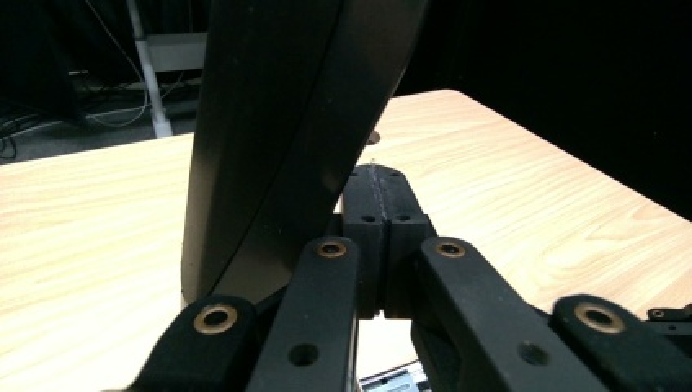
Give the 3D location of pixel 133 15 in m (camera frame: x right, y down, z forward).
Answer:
(-0.775, -0.657, 1.277)

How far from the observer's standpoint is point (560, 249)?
343 millimetres

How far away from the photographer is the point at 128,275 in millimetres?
273

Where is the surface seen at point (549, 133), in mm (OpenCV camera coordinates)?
(596, -186, 1035)

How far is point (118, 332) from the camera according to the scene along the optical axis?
238 mm

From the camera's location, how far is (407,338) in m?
0.255

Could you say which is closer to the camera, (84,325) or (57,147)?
(84,325)

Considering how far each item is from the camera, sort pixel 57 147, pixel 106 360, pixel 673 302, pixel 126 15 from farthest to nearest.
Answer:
1. pixel 126 15
2. pixel 57 147
3. pixel 673 302
4. pixel 106 360

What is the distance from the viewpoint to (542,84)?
101.8 centimetres

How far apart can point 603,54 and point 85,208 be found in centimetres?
109.5

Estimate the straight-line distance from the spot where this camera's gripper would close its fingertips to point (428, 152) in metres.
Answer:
0.365

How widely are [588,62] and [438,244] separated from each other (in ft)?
3.549

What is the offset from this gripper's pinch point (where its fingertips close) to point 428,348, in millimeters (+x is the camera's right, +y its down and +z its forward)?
(7, 30, -38)

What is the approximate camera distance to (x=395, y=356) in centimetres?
24.5

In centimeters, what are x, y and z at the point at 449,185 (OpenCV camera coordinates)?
(11.9, -1.3, 40.6)

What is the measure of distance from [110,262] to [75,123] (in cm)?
134.4

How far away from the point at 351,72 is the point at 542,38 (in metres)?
1.145

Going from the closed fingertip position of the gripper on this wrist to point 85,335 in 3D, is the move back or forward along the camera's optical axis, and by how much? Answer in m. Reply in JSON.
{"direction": "forward", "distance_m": 0.122}

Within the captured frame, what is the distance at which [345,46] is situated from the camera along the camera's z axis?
0.066 m

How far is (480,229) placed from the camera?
0.354 metres

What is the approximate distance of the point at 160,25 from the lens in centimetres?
160.2

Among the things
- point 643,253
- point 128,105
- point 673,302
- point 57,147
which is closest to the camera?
point 673,302

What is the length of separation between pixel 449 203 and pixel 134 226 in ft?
1.007

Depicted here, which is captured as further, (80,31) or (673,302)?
(80,31)

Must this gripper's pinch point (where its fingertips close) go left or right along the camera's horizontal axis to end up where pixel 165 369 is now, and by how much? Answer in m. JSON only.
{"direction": "left", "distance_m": 0.035}

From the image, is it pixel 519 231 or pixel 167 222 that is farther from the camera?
pixel 519 231

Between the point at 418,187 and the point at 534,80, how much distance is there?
0.860m
